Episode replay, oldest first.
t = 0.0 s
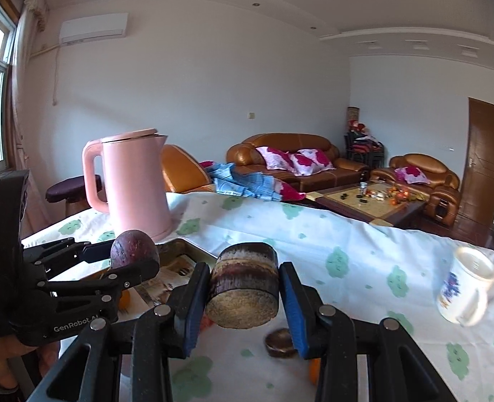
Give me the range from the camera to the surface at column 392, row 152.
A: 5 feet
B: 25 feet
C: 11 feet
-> C: 11 feet
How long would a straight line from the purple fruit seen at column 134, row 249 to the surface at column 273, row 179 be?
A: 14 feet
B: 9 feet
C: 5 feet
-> C: 5 feet
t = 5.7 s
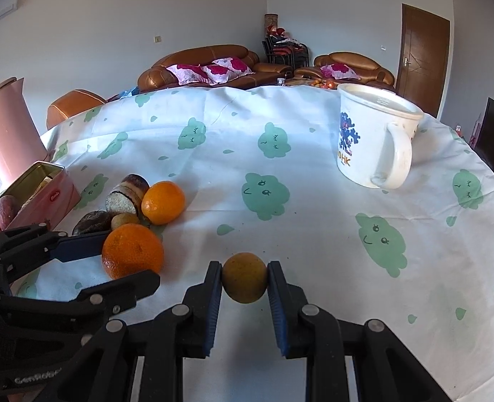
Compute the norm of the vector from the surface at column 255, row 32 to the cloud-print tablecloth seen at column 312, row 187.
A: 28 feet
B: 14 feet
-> B: 14 feet
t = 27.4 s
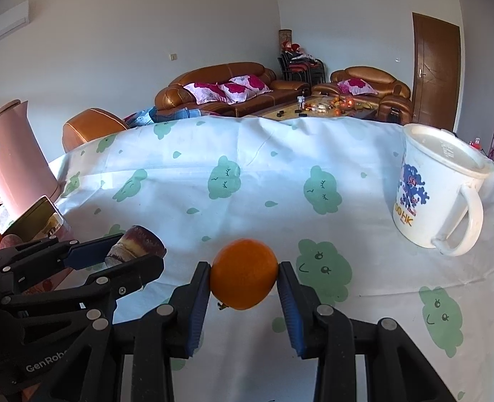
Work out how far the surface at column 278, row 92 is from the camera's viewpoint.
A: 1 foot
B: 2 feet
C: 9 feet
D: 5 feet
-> C: 9 feet
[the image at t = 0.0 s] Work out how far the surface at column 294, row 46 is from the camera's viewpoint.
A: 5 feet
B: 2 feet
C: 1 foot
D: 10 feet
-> D: 10 feet
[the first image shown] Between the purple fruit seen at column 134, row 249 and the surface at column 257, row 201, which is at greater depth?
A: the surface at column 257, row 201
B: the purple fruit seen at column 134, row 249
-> A: the surface at column 257, row 201
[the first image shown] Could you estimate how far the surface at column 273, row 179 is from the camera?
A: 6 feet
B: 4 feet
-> A: 6 feet
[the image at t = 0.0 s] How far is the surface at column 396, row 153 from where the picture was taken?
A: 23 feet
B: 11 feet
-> B: 11 feet
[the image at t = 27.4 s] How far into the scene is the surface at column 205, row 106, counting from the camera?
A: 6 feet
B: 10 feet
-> A: 6 feet
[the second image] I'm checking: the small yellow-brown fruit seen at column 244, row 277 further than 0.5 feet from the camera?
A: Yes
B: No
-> B: No
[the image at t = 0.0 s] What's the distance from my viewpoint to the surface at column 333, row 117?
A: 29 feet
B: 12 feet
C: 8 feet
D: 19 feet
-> B: 12 feet
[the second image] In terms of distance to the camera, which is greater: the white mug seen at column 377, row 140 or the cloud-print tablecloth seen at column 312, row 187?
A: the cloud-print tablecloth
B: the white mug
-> A: the cloud-print tablecloth
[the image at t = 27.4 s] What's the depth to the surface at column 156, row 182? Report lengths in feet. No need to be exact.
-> 1 foot
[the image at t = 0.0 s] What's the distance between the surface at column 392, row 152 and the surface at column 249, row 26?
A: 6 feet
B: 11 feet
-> B: 11 feet
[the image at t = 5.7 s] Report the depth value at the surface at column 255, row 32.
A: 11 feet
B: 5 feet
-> A: 11 feet
